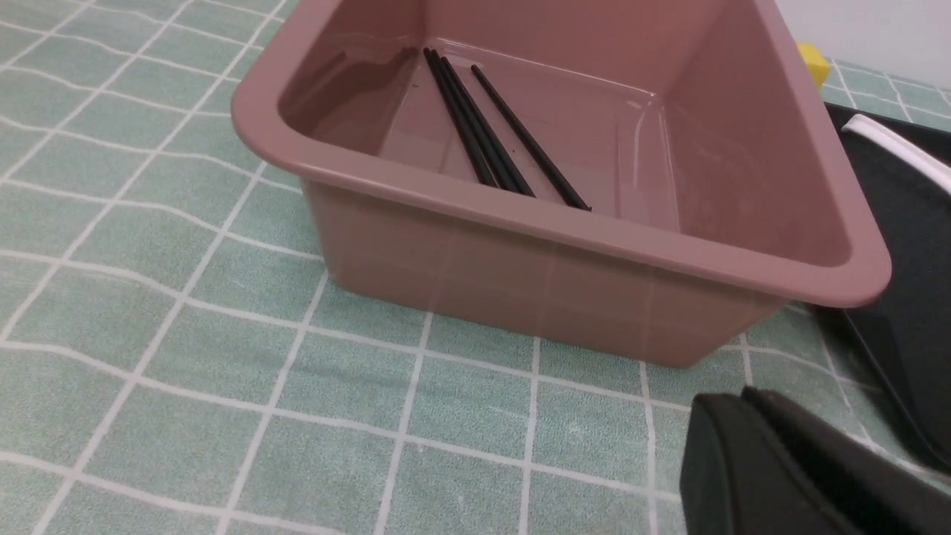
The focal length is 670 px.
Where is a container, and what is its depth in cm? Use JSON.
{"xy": [658, 90], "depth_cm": 46.0}
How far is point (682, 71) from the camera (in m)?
0.443
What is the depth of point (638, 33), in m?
0.433
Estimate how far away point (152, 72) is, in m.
0.362
